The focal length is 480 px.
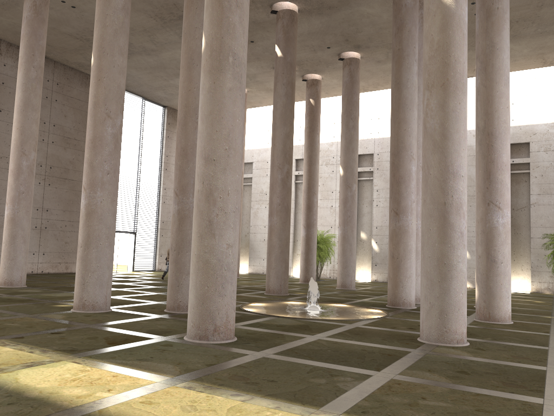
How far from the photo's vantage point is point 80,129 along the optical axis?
25095 millimetres

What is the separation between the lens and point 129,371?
5769 millimetres

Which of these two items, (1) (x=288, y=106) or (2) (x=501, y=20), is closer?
(2) (x=501, y=20)

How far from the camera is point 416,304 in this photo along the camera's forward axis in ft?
49.8

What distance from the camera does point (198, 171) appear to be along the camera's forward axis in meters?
8.08

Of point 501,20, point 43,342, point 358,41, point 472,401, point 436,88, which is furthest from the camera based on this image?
point 358,41

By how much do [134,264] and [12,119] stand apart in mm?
10420

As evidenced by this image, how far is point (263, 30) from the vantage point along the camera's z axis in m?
19.7

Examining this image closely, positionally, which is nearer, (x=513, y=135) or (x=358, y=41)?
(x=358, y=41)

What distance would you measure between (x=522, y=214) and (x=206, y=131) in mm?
20679

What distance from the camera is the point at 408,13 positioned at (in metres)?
14.7

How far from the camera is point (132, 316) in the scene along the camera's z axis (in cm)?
1034

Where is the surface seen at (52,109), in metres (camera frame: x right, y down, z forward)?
(-11.08, -4.88, 23.70)

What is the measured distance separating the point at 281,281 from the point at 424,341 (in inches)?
335

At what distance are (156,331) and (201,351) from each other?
6.23 ft

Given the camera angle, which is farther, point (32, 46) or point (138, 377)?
point (32, 46)

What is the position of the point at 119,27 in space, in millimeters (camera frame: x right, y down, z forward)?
(-3716, -4239, 11306)

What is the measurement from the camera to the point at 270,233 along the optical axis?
16.8 meters

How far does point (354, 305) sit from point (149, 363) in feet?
29.1

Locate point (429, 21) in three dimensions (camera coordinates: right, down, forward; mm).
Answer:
(2867, -3487, 9001)

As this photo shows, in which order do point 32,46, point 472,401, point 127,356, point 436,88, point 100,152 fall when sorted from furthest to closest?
1. point 32,46
2. point 100,152
3. point 436,88
4. point 127,356
5. point 472,401

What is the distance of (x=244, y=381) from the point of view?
5535 millimetres

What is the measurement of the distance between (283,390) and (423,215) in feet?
15.8
